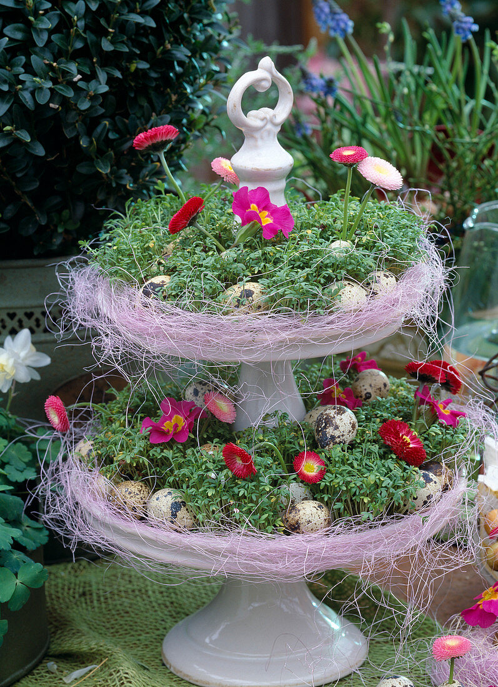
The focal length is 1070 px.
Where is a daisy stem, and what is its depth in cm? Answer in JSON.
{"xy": [347, 200], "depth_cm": 69.5}
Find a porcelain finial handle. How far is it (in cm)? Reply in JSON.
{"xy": [262, 132], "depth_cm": 72.1}
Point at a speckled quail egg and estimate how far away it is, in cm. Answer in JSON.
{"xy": [170, 508], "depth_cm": 69.0}
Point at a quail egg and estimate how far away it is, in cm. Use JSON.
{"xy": [306, 517], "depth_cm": 67.8}
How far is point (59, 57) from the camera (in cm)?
81.5
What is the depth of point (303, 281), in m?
0.673
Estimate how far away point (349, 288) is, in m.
0.675
